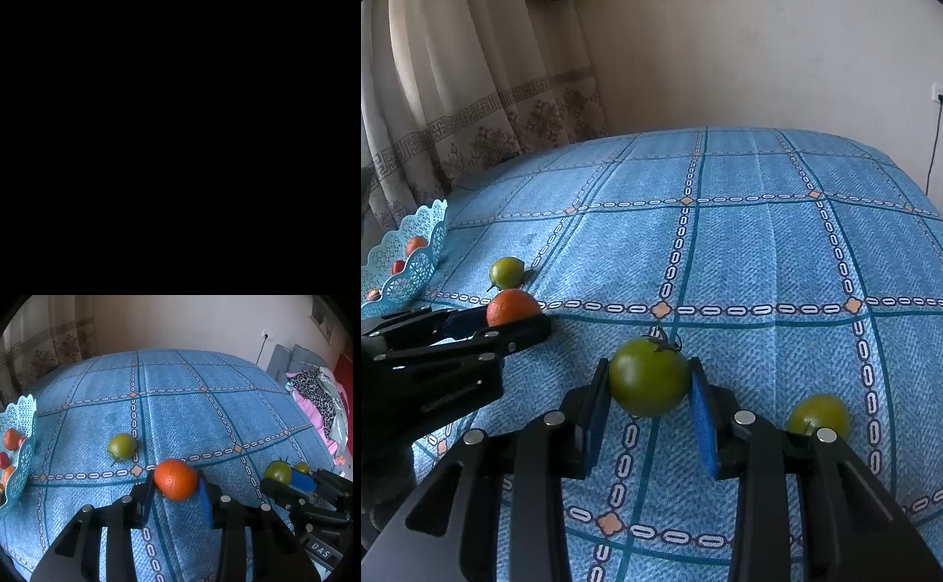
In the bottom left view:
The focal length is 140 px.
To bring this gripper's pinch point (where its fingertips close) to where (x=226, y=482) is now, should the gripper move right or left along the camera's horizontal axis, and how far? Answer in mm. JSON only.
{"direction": "right", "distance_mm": 56}

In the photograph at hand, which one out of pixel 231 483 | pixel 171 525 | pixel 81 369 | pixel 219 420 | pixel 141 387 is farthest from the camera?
pixel 81 369

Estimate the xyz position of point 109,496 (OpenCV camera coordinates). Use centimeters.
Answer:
(-6.4, 5.5, 11.2)

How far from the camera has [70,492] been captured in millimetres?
103

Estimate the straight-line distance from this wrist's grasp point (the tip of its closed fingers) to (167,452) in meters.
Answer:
0.03

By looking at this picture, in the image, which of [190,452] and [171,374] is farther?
[171,374]

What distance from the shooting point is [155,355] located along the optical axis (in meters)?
0.33

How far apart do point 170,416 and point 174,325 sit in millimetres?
1000

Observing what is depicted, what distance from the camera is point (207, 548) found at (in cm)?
9.2

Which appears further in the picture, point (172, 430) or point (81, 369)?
point (81, 369)

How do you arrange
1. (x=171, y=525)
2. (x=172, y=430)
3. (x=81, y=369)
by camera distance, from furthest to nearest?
(x=81, y=369)
(x=172, y=430)
(x=171, y=525)

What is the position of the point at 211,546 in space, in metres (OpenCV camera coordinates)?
(0.033, 0.097, 0.094)

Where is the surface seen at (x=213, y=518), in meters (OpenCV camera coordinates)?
(0.022, 0.046, 0.068)

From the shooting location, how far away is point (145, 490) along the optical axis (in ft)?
0.30

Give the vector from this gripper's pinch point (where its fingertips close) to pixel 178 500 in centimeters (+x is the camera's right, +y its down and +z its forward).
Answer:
(0.3, 1.4, -2.6)

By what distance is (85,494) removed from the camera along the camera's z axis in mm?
107

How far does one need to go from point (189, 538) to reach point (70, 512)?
118 mm

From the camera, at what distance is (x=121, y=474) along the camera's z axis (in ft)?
0.42

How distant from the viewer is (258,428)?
19.0 centimetres

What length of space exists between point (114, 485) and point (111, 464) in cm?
2.4

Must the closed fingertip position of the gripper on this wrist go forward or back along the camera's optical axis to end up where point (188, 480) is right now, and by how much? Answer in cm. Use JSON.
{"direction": "back", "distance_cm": 3.0}

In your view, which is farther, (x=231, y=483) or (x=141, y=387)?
(x=141, y=387)

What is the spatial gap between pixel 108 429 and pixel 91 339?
992mm

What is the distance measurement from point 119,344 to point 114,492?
107.7 cm

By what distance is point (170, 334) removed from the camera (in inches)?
31.89

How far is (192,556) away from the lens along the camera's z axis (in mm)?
87

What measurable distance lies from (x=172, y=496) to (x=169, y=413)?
121 millimetres
